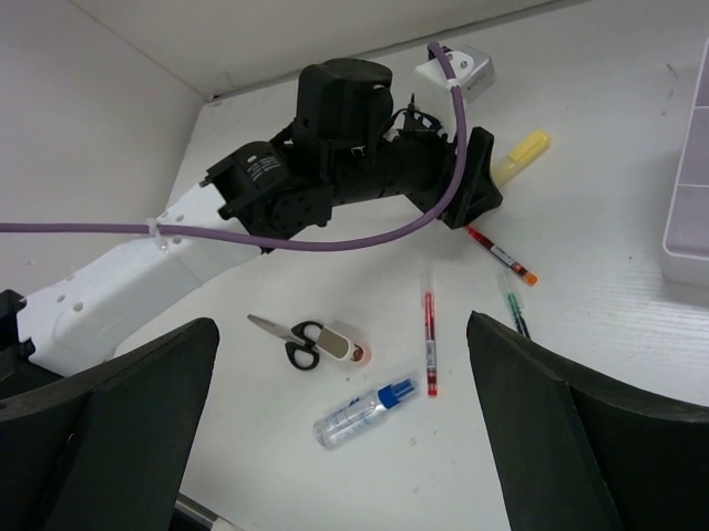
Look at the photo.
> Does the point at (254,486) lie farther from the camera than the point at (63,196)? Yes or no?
No.
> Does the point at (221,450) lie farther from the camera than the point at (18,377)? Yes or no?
Yes.
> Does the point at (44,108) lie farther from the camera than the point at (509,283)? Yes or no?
Yes.
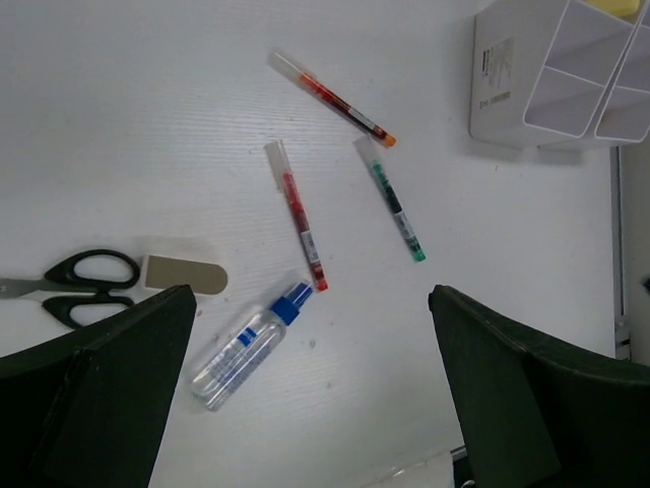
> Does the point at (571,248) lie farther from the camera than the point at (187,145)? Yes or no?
Yes.
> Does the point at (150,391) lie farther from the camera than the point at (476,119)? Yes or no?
No.
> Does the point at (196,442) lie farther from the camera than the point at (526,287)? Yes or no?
No.
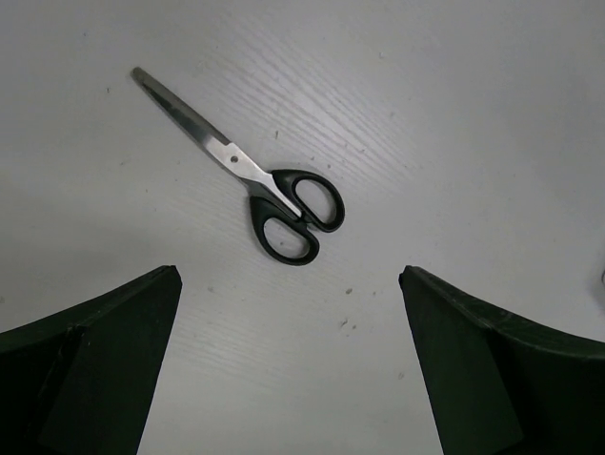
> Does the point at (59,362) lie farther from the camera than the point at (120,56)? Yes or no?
No.
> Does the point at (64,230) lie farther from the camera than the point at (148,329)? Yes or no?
Yes.
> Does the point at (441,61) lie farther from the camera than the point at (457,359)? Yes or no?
Yes.
